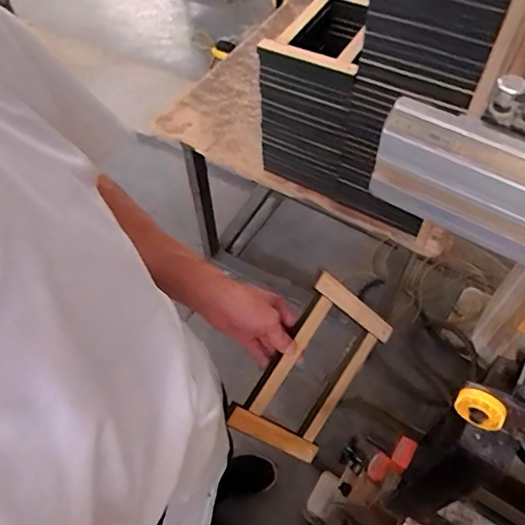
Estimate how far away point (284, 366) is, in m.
0.689
